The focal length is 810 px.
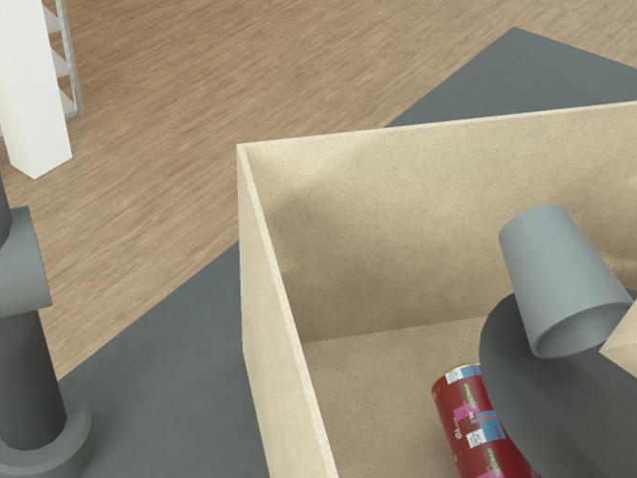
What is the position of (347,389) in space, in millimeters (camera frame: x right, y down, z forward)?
(24, 125, 678)

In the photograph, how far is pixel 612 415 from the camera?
521 millimetres

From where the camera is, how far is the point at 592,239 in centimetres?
71.0

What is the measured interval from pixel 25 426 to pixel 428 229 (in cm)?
33.9

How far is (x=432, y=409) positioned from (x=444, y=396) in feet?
0.23

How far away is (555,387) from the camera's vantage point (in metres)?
0.53

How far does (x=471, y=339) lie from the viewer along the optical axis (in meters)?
0.73

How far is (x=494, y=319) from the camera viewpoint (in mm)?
550

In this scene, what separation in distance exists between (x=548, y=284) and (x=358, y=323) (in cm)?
23.1

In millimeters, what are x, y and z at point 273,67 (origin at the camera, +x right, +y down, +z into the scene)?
(-142, -539, 2553)

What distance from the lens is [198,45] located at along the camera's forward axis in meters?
2.64

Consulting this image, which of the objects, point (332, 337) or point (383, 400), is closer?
point (383, 400)

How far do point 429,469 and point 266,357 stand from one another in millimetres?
175

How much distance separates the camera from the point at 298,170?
583 mm

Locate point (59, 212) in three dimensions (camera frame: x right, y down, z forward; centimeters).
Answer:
(-64.6, -6.5, 199.6)

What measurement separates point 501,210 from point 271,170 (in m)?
0.20

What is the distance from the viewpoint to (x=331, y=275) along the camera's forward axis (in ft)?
2.18

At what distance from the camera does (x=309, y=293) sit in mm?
672

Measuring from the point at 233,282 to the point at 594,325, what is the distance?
343mm
